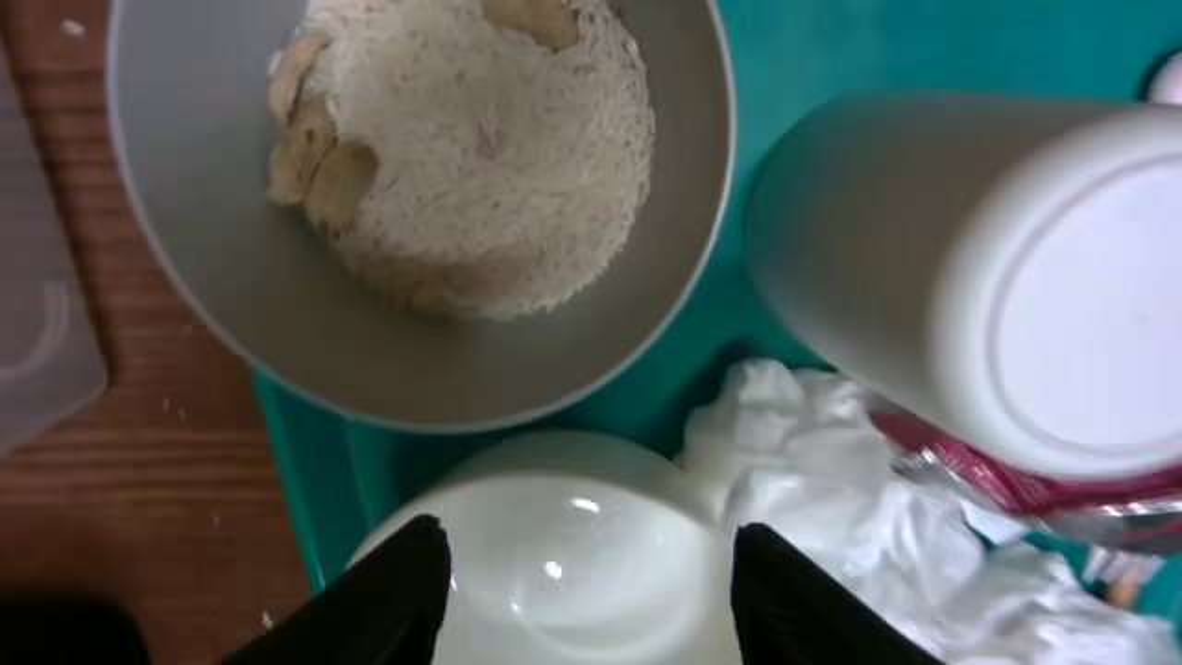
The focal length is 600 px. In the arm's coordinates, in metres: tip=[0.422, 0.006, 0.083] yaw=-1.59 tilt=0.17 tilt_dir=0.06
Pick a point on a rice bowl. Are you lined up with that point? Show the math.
Rice bowl: at (185, 241)
Going straight down, the gripper lands at: (593, 363)
Offset right in the picture ≈ -0.085 m
Offset up in the picture ≈ 0.041 m
Picture right, in the arm's axes = (cos(yaw), sin(yaw)) = (cos(-1.59), sin(-1.59)) = (-0.019, -1.000)
Picture up, in the arm's axes = (-sin(yaw), cos(yaw)) = (1.000, -0.019)
Move = offset right × picture right + offset up × picture up = -0.085 × (-0.019, -1.000) + 0.041 × (1.000, -0.019) = (0.043, 0.084) m
New position = tip + move = (0.422, 0.006) + (0.043, 0.084) = (0.465, 0.090) m
Length of the move = √(0.043² + 0.084²) = 0.094 m
Lined up (within 0.02 m)? 0.094 ≥ 0.02, so no
